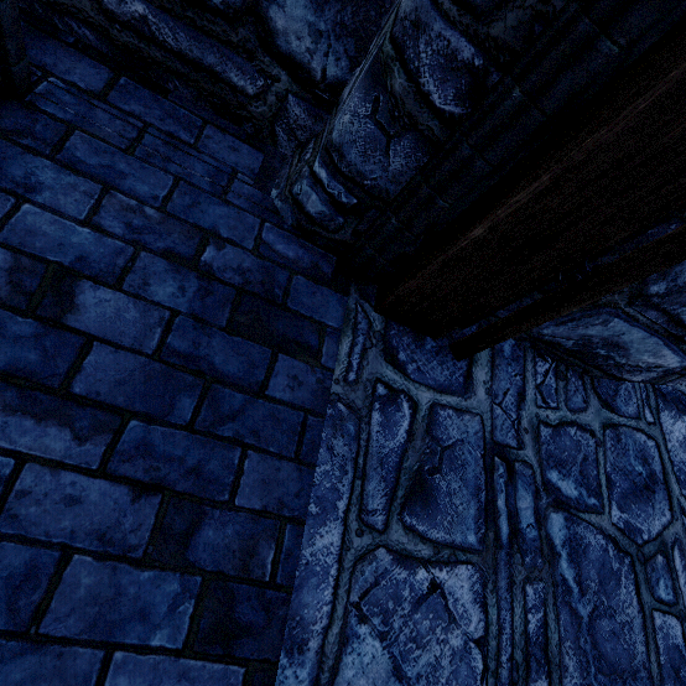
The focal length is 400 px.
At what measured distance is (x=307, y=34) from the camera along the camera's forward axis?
4.73 ft

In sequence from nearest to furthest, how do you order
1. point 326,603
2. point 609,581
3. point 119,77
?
1. point 326,603
2. point 119,77
3. point 609,581

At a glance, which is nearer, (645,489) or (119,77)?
(119,77)

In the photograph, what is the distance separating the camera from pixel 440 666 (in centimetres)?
136

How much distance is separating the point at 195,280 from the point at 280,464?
28.8 inches

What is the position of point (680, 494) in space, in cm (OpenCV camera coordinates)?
(198, 89, 244)

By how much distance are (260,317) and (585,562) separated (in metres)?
1.82

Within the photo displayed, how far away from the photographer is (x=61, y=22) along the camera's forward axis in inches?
59.6

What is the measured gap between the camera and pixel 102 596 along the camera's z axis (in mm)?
992

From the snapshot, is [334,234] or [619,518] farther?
[619,518]

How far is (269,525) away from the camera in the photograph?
125 cm

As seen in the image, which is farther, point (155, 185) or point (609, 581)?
point (609, 581)

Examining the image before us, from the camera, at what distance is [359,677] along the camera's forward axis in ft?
4.00

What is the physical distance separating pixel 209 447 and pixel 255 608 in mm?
486

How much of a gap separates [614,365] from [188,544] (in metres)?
2.29

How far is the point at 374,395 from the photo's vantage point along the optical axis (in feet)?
5.35

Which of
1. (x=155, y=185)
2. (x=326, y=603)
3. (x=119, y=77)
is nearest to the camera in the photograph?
(x=326, y=603)

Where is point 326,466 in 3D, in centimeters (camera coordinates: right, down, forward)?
(-6, 44, 142)

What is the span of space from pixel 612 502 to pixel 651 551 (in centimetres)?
32

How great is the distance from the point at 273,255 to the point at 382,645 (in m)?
1.45

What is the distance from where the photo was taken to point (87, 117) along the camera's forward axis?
1.46 meters

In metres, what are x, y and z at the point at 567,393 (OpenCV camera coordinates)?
(1.24, 0.28, 2.27)

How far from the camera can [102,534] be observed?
104 centimetres
